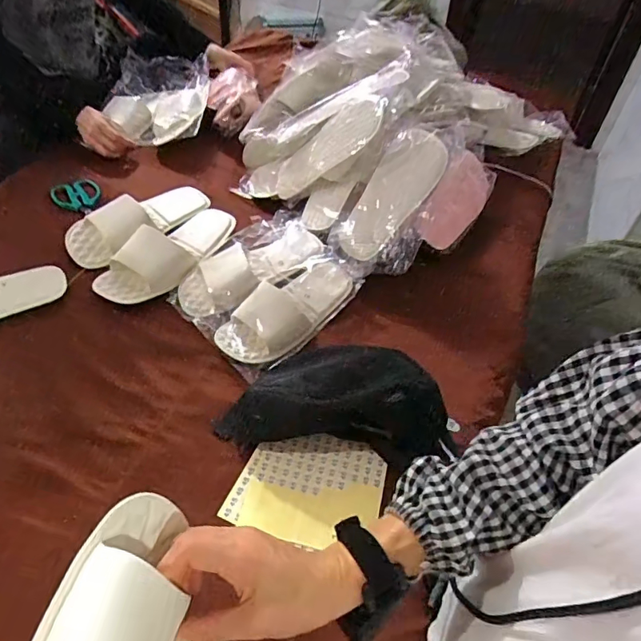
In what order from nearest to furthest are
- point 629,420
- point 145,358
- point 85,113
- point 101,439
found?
point 629,420, point 101,439, point 145,358, point 85,113

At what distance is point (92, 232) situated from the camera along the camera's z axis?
82.6cm

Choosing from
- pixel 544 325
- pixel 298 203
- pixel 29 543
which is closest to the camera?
pixel 29 543

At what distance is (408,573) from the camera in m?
0.370

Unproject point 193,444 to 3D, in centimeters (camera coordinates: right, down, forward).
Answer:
(-16.1, 15.7, 62.0)

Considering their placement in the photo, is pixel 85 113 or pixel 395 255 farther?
pixel 85 113

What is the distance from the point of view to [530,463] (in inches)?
14.48

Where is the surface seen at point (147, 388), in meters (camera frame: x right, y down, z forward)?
(-0.238, 0.093, 0.677)

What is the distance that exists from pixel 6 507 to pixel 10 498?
11 millimetres

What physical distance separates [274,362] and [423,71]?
830 millimetres

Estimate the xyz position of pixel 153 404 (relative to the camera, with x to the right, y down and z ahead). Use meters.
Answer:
(-0.224, 0.113, 0.660)

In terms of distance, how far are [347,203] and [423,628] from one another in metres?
0.624

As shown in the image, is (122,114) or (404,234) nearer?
(404,234)

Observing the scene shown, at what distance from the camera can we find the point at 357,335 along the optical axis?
2.507 feet

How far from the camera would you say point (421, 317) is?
79.4cm

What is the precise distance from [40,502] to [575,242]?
7.061ft

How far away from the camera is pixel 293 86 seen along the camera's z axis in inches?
40.00

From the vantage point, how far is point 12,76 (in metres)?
1.005

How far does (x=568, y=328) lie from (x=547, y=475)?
1.060m

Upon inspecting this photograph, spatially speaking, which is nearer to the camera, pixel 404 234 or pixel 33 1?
pixel 404 234

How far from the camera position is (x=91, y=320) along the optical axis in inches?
29.86

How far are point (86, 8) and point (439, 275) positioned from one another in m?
1.014

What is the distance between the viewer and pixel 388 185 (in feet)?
2.645
